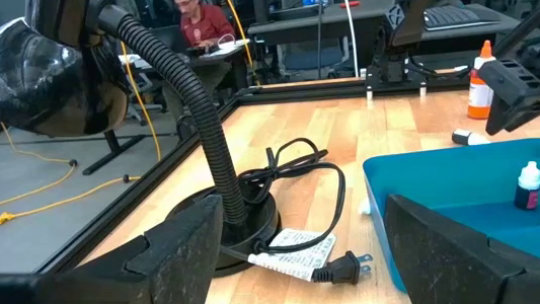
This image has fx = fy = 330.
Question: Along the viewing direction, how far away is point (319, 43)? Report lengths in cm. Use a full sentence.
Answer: The distance between the lens and point (319, 43) is 105.6 cm.

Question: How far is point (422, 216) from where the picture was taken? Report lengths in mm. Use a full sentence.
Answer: The camera sees point (422, 216) at a depth of 87 mm.

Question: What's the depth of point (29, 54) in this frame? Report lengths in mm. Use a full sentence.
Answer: From the lens, point (29, 54) is about 267 mm away.

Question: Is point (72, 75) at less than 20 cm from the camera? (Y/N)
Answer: N

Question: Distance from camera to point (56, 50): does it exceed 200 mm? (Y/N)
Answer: Y

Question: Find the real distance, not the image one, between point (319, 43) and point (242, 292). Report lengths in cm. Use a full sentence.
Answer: Point (242, 292) lies at a distance from point (319, 43) of about 92.0 cm.

